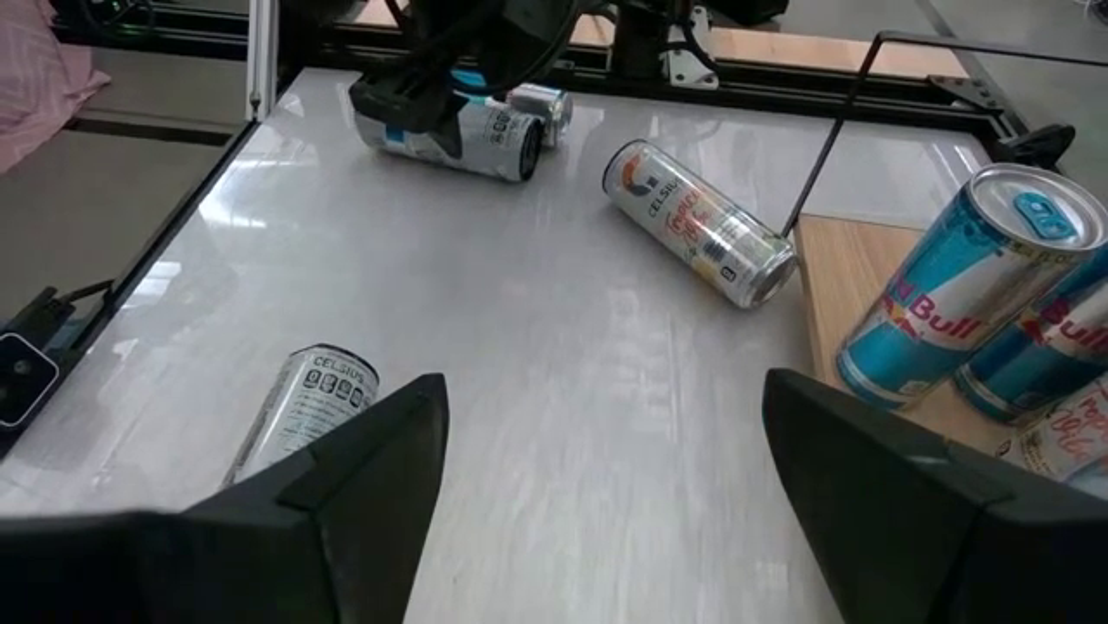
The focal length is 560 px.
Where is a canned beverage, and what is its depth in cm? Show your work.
Location: (740, 257)
Edges: (610, 163), (780, 286)
Span in the image = √((780 - 610)² + (286 - 163)²) = 210 px
Actual span ≈ 15.9 cm
Distance from the camera = focal length · actual span / span in the image = 560 · 15.9 / 210 = 42.4 cm
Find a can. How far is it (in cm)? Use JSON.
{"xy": [329, 382], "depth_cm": 30.2}
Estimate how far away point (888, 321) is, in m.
0.286
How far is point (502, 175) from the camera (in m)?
0.469
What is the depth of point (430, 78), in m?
0.346
